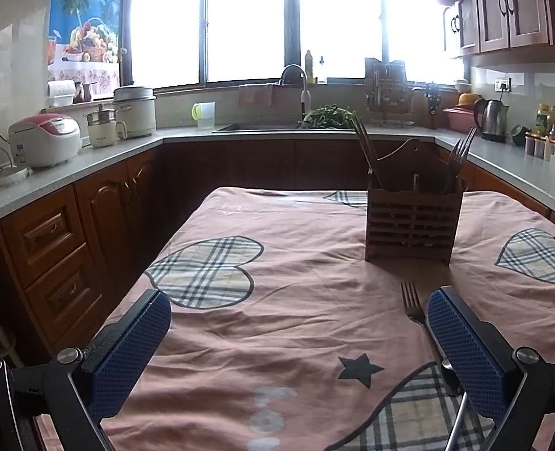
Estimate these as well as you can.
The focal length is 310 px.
Query: Would you say the pink cloth at (291, 273) lies more than 20cm from where the camera is?
(1) No
(2) Yes
Result: 2
Query: Find the distance between the metal fork at (414, 306) and the camera.
(1) 17cm
(2) 36cm
Result: 2
Query: The kitchen counter at (56, 175) or the surface at (92, 139), farther from camera?
(1) the surface at (92, 139)
(2) the kitchen counter at (56, 175)
Result: 1
Query: please estimate depth for the slatted wooden utensil holder at (410, 219)
(1) 12cm
(2) 18cm
(3) 44cm
(4) 28cm
Result: 3
Query: Compare the depth of the surface at (227, 66) and the surface at (178, 224); which is closer to the camera?
(1) the surface at (178, 224)
(2) the surface at (227, 66)
Result: 1
Query: I want to know how far the pink cloth at (291, 273) is from the kitchen counter at (56, 175).
(1) 15cm
(2) 28cm
(3) 51cm
(4) 94cm
Result: 4
Query: In this picture, how far from the camera is the surface at (498, 88)?
(1) 146cm
(2) 210cm
Result: 1
